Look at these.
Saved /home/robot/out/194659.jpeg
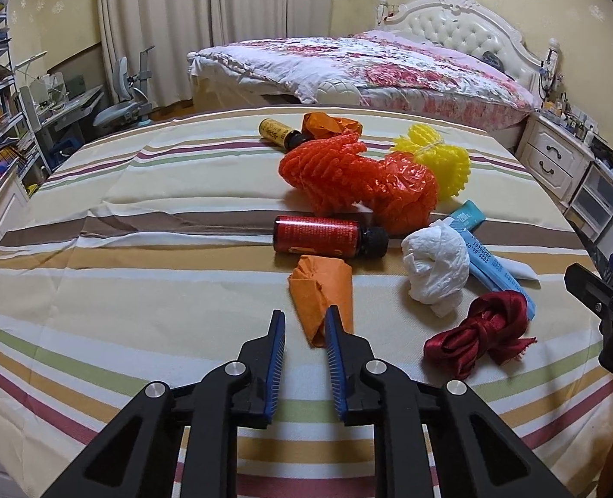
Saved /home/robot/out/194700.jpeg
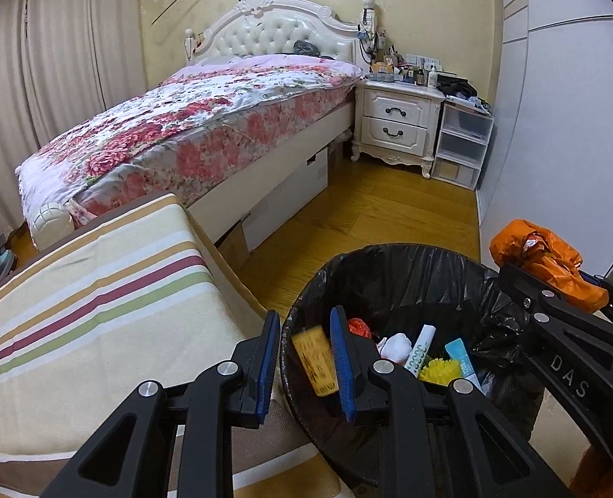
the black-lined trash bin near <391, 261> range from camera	30.1 cm
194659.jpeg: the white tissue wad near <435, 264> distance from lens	13.0 cm
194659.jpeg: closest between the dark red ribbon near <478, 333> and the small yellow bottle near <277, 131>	the dark red ribbon
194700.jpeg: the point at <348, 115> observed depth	145.2 cm
